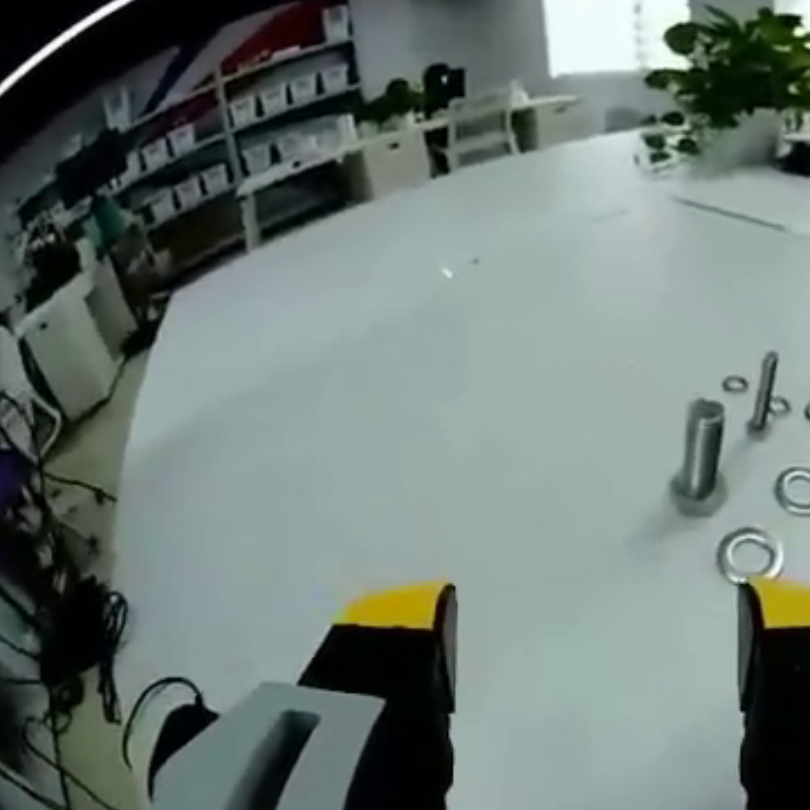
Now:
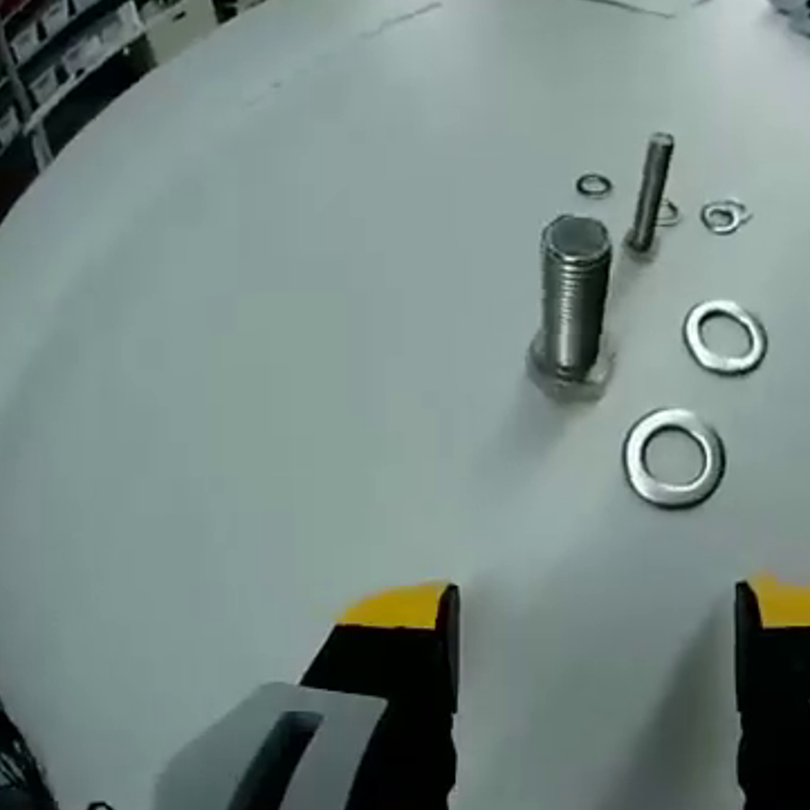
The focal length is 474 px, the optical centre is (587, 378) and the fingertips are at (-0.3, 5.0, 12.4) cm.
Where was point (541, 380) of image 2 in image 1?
[677, 499]
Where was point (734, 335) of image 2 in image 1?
out of view
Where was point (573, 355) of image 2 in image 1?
[698, 482]
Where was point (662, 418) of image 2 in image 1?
[748, 533]
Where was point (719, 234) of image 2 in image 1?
out of view
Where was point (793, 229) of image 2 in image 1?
out of view
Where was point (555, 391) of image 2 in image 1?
[683, 507]
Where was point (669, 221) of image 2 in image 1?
[781, 411]
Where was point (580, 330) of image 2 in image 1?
[703, 465]
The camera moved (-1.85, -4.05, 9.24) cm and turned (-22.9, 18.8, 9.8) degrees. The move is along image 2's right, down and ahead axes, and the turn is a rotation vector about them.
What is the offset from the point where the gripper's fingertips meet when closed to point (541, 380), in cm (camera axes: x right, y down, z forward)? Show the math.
Same point in image 1: (677, 499)
Lens distortion: small
Corrected for the turn = (677, 499) rotated by (22.9, -18.8, -9.8) degrees = (521, 302)
Shift in y = 302 − 380 = -78 px
Pixels from centre = 302 − 378 = -76 px
Depth = (focal length × move down − pixels from centre × move ahead) / shift = (474 × (-4.05) − (-76) × 9.24) / (-78) = (-1919.7 − (-702.24)) / (-78) = -1217.46 / (-78) = 15.6 cm
Right of the camera = (x − centre x) × depth / focal length = (541 − 587) × 15.6 / 474 = -1.5 cm
Down from the camera = (y − centre y) × depth / focal length = (380 − 378) × 15.6 / 474 = 0.1 cm
From the fingertips = (right, down, depth) − fingertips = (-1.5, 0.1, 15.6) − (-0.3, 5.0, 12.4) = (-1.2, -4.9, 3.2) cm
Would closing now pinch that exact spot? no
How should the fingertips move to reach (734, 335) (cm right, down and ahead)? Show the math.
Same point in image 1: out of view, so can't triangulate
Depth ≈ 18.9 cm
Right of the camera ≈ 6.1 cm
Down from the camera ≈ -1.8 cm
From the fingertips = (right, down, depth) − fingertips = (6.1, -1.8, 18.9) − (-0.3, 5.0, 12.4) = (6.4, -6.8, 6.5) cm
Would closing now pinch that exact spot? no
